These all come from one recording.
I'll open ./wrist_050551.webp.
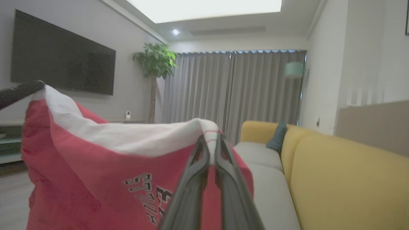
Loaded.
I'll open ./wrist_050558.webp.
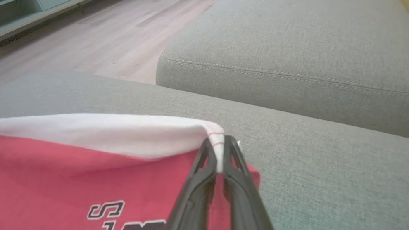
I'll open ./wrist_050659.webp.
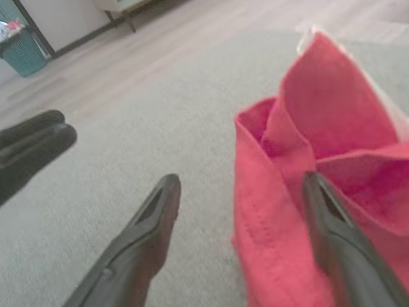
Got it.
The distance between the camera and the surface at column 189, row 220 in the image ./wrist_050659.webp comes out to 23 centimeters.
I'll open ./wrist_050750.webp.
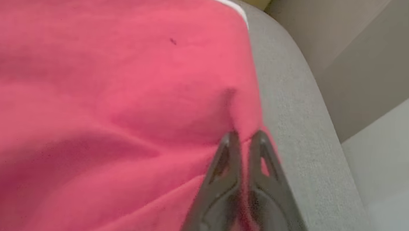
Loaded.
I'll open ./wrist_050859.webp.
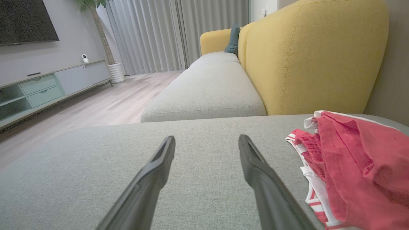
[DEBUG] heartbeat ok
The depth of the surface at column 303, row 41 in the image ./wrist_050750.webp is 43 centimeters.
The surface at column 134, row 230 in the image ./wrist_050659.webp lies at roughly 9 centimeters from the camera.
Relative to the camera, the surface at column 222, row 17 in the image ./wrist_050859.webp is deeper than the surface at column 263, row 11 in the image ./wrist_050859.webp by 120 centimeters.
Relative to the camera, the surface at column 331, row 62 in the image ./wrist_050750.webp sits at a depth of 38 centimeters.
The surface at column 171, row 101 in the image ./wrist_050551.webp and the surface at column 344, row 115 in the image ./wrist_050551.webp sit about 353 centimeters from each other.
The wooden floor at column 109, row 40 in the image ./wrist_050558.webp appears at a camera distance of 156 centimeters.
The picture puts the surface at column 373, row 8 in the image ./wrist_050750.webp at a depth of 32 centimeters.
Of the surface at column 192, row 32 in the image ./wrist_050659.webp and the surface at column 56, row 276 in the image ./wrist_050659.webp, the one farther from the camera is the surface at column 192, row 32 in the image ./wrist_050659.webp.
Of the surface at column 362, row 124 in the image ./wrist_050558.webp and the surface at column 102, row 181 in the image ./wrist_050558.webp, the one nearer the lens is the surface at column 102, row 181 in the image ./wrist_050558.webp.
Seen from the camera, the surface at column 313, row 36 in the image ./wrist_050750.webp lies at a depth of 42 centimeters.
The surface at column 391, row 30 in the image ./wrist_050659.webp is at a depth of 107 centimeters.
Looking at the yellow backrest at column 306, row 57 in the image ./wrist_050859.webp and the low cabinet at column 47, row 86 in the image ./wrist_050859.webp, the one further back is the low cabinet.
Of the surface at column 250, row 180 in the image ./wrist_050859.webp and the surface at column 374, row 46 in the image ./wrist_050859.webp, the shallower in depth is the surface at column 250, row 180 in the image ./wrist_050859.webp.
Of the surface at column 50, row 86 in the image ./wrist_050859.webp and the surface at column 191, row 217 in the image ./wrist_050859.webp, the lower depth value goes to the surface at column 191, row 217 in the image ./wrist_050859.webp.
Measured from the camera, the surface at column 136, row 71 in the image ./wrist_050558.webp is 114 centimeters away.
